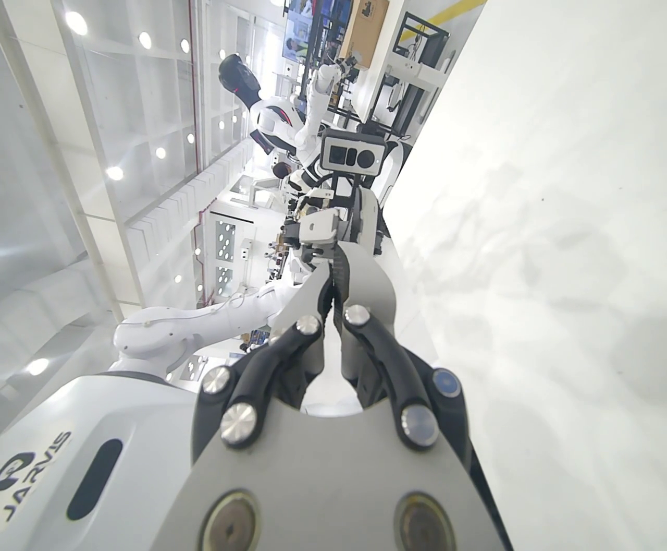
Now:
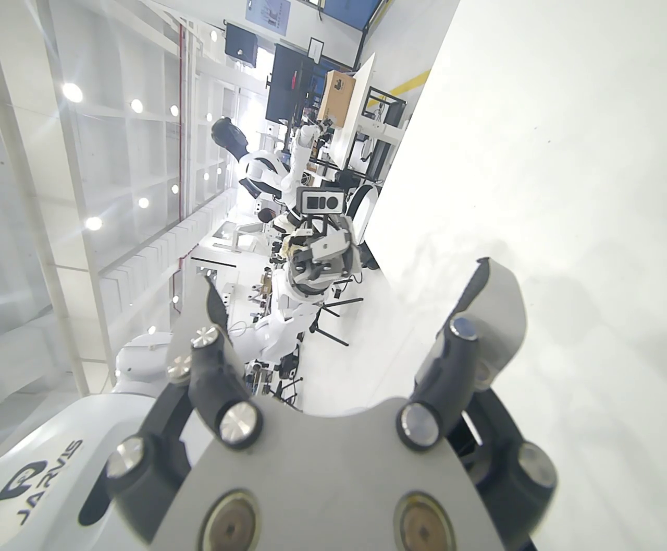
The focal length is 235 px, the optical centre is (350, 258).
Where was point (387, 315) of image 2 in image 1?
[402, 285]
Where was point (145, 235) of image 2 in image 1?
[165, 187]
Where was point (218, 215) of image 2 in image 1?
[234, 168]
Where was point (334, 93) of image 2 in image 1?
[361, 21]
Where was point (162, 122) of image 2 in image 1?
[173, 61]
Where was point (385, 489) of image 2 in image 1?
on the gripper
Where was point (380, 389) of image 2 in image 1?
hidden
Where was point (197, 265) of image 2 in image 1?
[216, 219]
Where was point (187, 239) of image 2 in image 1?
[206, 192]
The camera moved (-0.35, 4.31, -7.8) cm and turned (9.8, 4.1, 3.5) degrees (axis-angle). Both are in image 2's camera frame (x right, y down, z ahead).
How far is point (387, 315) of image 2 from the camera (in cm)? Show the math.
In image 1: (402, 285)
Lens distortion: small
Corrected for the turn = (402, 285) rotated by (-9.8, -4.1, -3.5) degrees = (389, 323)
Shift in y = 323 − 315 = 8 px, too small to triangulate
Depth by eye ≈ 185.7 cm
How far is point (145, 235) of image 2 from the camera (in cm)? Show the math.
In image 1: (165, 187)
Lens distortion: small
Corrected for the turn = (165, 187) rotated by (-9.8, -4.1, -3.5) degrees = (140, 238)
Shift in x = 140 − 145 = -5 px, too small to triangulate
Depth by eye ≈ 400.1 cm
